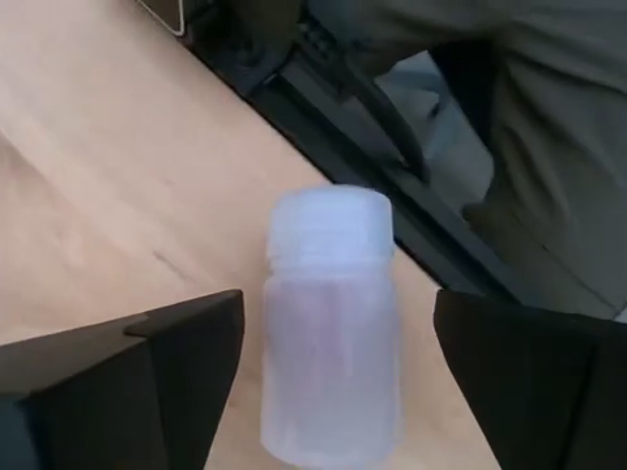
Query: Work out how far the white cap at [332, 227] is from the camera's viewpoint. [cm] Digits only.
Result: 9.2
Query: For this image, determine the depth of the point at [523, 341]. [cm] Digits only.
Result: 7.3
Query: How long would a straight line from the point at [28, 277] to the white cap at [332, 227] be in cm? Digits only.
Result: 7.9
